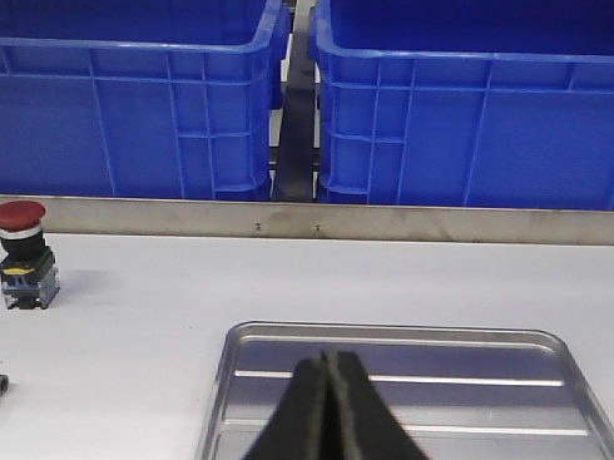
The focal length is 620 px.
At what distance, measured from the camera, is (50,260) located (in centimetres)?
48.2

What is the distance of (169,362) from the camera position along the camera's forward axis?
1.385 feet

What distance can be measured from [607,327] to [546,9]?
47.9 cm

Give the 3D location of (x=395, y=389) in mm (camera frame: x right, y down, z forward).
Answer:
(57, 102, 396)

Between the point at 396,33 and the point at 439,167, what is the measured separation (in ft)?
1.007

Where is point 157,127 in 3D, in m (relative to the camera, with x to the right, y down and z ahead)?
(-0.133, -0.091, 0.551)

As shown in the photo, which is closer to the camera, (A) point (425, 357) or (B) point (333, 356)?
(B) point (333, 356)

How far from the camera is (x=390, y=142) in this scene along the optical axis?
1.812ft

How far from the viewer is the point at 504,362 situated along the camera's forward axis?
42.2 cm

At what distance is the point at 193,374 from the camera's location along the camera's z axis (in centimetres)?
41.2

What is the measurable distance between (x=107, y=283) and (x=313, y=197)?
0.209m

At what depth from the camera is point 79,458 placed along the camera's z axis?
1.132 ft

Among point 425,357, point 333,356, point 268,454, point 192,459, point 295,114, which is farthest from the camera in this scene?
point 295,114

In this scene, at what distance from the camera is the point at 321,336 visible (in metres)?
0.446

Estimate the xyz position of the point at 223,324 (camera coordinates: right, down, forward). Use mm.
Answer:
(-63, 71, 465)

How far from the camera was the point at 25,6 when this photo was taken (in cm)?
79.5

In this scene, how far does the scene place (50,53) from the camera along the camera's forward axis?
0.514 metres

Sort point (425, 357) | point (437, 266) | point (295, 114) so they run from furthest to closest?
point (295, 114) → point (437, 266) → point (425, 357)

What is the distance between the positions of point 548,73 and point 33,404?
0.456 meters

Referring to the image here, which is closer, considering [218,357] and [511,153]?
[218,357]

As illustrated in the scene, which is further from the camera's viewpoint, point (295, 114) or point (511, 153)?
point (295, 114)

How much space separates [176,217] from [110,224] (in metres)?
0.063

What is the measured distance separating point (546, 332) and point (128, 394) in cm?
28.9
